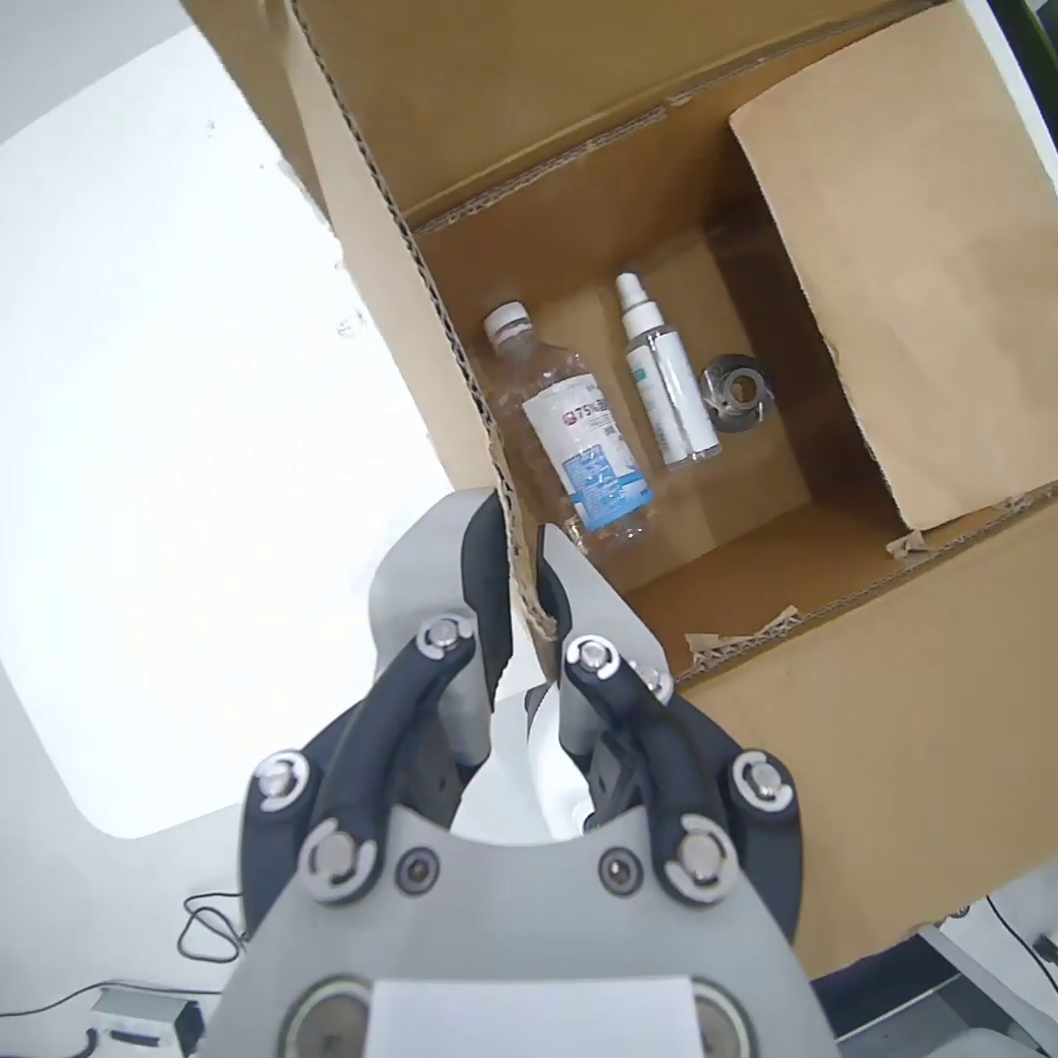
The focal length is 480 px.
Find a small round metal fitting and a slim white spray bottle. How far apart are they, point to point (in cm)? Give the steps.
Small round metal fitting: at (737, 389), depth ≈ 29.2 cm
Slim white spray bottle: at (664, 385), depth ≈ 27.0 cm
Offset across the image ≈ 5.2 cm
Depth offset = 29.2 - 27.0 = 2.2 cm
Distance = sqrt(offset across the image^2 + depth offset^2) = sqrt(5.2^2 + 2.2^2) = 5.6 cm
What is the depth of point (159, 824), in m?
0.35
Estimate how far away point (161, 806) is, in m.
0.35
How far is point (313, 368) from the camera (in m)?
0.31
